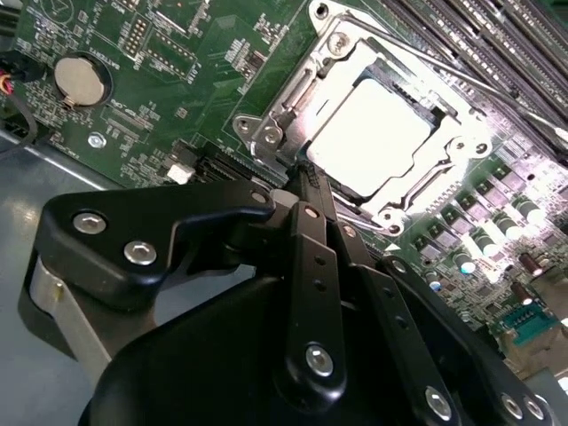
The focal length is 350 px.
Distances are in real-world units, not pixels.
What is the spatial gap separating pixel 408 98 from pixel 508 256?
0.11 meters

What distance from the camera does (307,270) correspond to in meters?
0.09

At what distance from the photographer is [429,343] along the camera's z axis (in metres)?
0.10

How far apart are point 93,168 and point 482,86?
18.2 cm

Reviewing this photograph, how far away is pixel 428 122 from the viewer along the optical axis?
0.489 ft

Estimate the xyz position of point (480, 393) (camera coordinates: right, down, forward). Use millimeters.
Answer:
(46, 43, 81)

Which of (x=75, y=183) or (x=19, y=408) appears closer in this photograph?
(x=75, y=183)

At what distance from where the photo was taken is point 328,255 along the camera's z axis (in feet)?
0.33

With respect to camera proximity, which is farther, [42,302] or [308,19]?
[308,19]

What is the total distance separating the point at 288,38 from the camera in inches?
5.53

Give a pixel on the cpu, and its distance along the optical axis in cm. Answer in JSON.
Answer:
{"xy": [368, 133], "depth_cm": 15.1}

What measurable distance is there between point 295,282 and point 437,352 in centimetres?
4.8

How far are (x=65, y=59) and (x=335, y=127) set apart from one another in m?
0.11

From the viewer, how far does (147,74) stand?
0.489 ft

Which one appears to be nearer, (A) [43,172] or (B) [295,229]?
(B) [295,229]

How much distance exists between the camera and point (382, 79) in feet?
0.47

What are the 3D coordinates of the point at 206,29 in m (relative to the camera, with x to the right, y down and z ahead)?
(-0.031, -0.072, 0.140)

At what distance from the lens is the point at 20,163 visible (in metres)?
0.16
